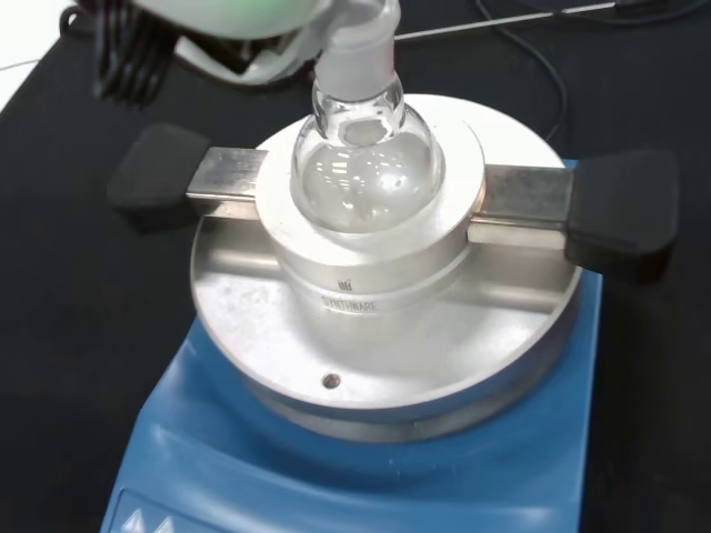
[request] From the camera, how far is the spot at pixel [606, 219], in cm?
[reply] Approximately 20.2 centimeters.
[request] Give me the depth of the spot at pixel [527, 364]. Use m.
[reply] 0.223 meters from the camera.
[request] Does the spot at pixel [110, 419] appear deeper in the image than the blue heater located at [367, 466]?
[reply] Yes.
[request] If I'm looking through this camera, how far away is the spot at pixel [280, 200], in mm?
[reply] Estimated at 220 millimeters.
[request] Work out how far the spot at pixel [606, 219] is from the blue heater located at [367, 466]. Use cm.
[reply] Best guess: 11.3 centimeters.
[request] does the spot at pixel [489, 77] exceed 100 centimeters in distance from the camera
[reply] No.
